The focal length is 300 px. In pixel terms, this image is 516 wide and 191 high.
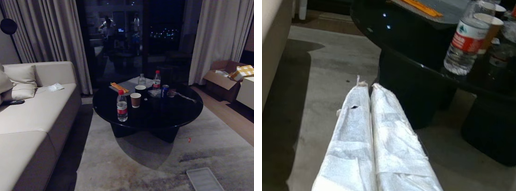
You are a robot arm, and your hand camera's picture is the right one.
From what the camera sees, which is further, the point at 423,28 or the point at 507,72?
the point at 423,28

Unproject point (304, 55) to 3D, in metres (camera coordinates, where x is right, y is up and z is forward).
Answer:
(-0.455, 0.210, 1.579)

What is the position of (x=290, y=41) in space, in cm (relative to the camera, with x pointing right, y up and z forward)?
(-56.7, 30.6, 168.2)

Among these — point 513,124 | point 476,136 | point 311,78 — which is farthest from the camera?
point 311,78

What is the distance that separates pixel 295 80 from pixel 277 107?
227 millimetres

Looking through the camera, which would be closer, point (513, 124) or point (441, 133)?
point (513, 124)

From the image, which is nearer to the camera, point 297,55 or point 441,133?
point 441,133

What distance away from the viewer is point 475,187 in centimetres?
108.6

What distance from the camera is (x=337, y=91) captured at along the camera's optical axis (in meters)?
1.37

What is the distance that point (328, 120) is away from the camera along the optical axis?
118.0 centimetres

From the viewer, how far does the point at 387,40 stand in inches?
33.66

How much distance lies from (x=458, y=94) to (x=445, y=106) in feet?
0.56

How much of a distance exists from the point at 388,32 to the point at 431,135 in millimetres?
523

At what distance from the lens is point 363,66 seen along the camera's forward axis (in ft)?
5.34

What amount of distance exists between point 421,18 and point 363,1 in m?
0.22

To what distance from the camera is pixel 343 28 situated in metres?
2.01

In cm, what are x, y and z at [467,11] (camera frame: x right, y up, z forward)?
(16.9, 18.4, 71.2)

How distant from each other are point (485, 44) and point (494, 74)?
113mm

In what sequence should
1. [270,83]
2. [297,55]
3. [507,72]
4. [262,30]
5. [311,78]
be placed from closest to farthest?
1. [262,30]
2. [507,72]
3. [270,83]
4. [311,78]
5. [297,55]

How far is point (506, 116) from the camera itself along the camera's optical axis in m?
1.15

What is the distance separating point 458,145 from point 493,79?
515 mm

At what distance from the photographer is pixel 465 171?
1138 millimetres

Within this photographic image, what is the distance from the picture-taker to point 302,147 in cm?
102.2
